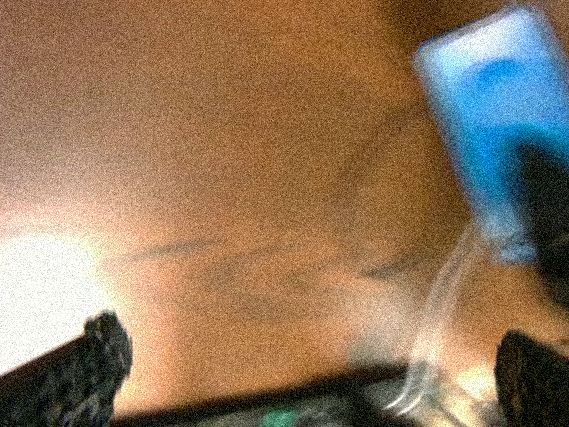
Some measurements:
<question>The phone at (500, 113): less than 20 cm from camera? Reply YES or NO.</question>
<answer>NO.</answer>
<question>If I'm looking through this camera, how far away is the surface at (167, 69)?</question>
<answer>30 cm.</answer>
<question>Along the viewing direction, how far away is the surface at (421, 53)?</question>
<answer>Close to 41 cm.</answer>
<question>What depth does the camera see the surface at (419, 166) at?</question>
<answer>Maybe 47 cm.</answer>
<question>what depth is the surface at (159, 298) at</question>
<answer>The depth is 37 cm.</answer>
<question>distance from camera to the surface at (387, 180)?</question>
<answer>Depth: 45 cm.</answer>
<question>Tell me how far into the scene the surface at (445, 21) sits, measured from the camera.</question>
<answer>Estimated at 41 cm.</answer>
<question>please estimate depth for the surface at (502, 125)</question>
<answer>Looks like 24 cm.</answer>
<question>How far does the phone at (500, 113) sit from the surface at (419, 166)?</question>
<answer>They're about 23 cm apart.</answer>
